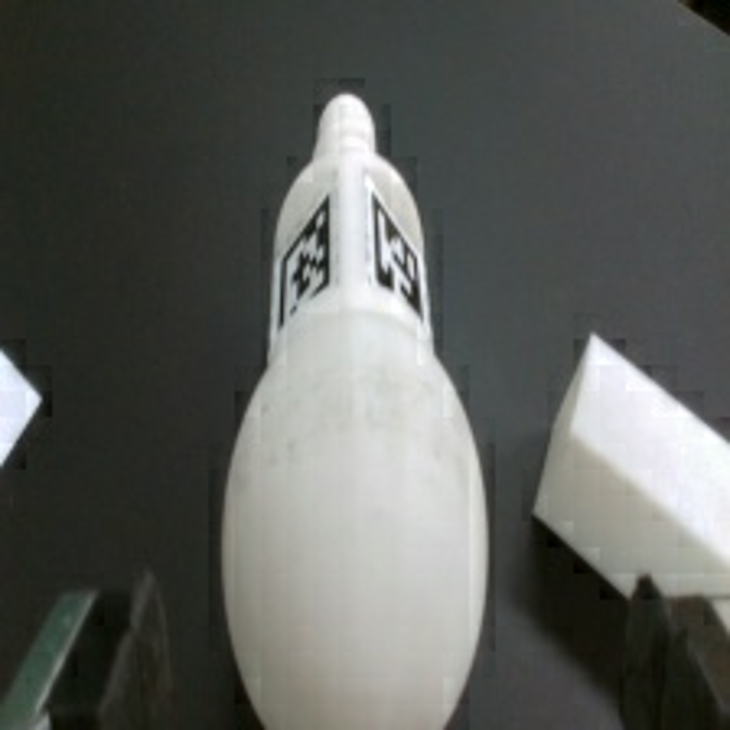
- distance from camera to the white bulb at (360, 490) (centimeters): 10
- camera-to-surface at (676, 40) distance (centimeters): 24
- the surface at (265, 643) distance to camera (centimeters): 10
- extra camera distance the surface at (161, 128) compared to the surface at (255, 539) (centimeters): 10
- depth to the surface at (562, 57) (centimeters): 23
